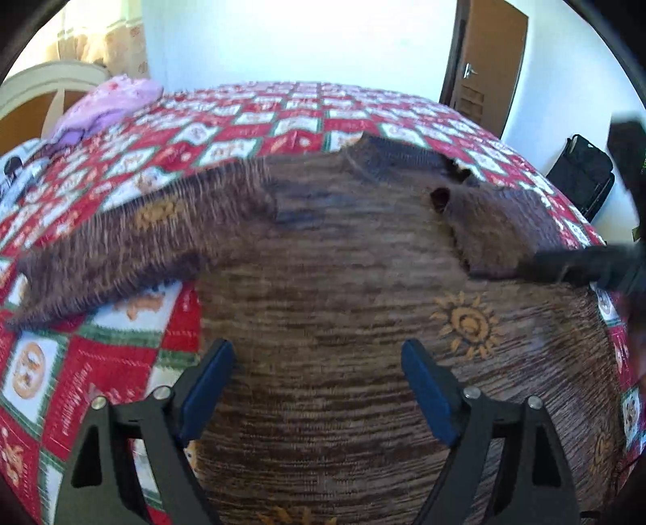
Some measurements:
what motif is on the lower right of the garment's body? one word sun
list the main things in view sweater, bed, patterned bedspread, door, black bag, curtain, gripper jaws
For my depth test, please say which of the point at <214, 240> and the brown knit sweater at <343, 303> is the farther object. That would be the point at <214, 240>.
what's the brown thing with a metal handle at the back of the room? a door
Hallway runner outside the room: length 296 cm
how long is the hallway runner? 296 cm
